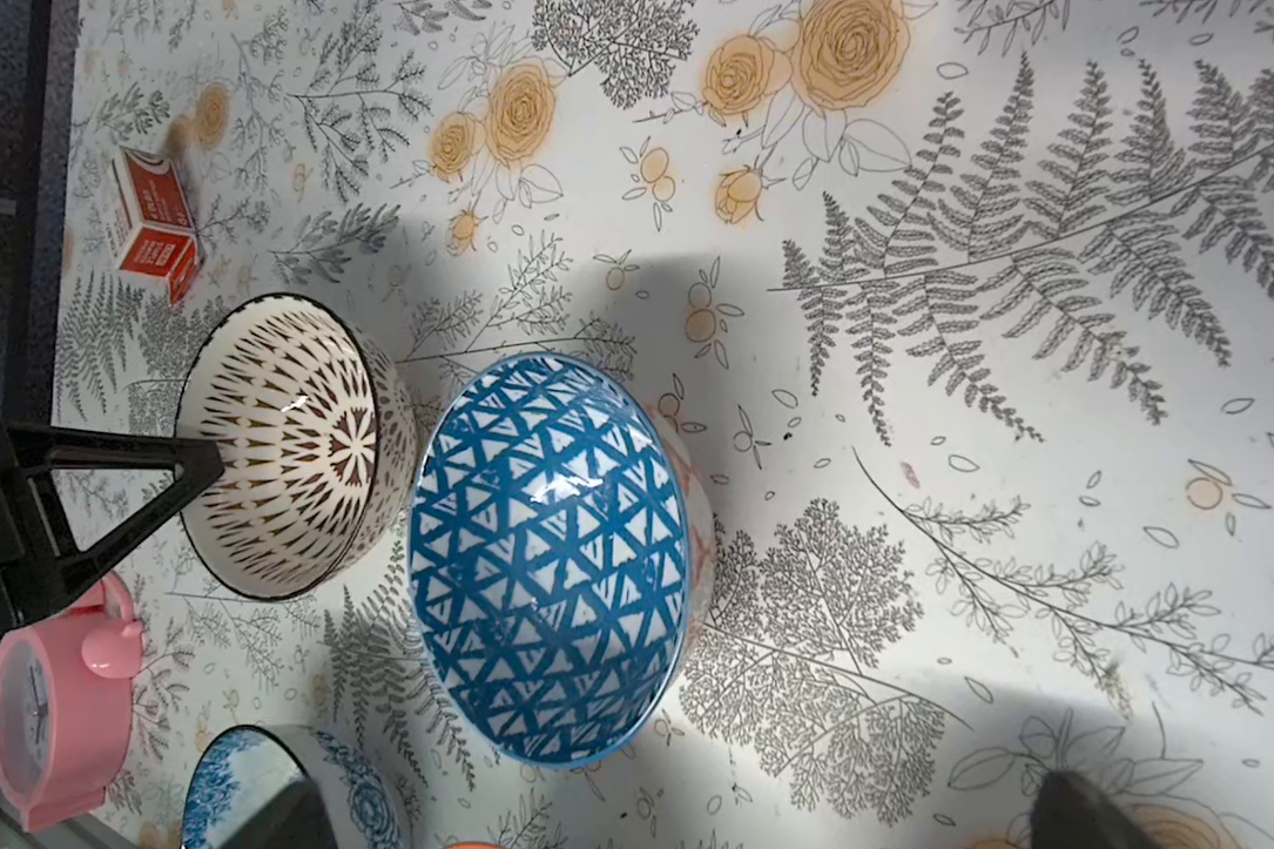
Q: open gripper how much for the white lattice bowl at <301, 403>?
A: 111 mm
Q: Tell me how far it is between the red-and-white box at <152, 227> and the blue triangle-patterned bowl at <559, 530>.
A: 339 mm
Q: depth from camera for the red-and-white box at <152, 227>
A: 461 mm
